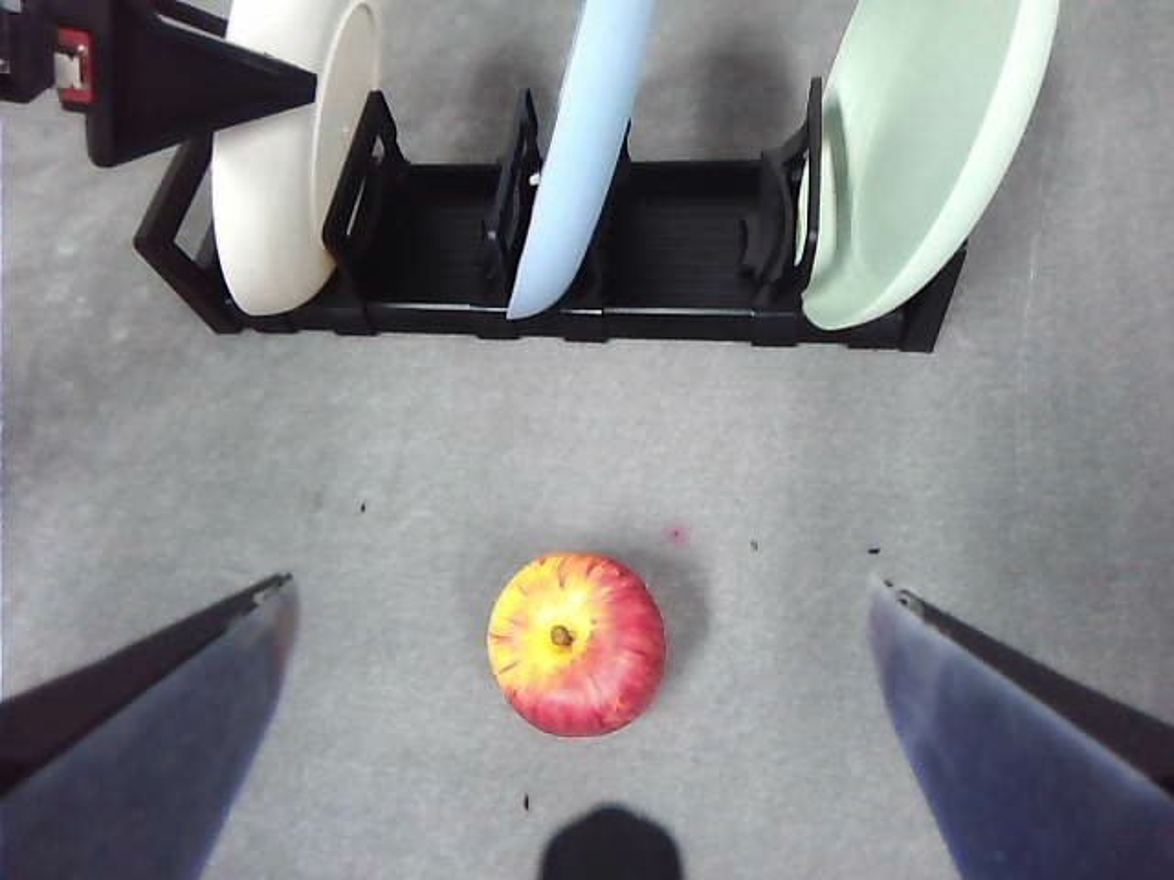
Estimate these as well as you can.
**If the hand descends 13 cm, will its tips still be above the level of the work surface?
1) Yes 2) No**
1)

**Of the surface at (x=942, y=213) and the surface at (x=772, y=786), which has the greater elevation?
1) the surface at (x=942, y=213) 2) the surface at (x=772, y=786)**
1)

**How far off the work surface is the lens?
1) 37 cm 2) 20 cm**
1)

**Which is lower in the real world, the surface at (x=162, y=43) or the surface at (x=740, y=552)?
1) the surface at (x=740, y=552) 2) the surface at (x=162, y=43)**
1)

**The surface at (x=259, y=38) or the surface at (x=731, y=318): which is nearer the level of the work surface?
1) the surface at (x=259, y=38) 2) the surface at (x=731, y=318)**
2)

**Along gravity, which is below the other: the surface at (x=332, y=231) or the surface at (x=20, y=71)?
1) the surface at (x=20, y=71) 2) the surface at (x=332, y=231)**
2)

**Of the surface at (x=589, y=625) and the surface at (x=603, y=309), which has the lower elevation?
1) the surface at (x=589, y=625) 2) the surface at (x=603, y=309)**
2)

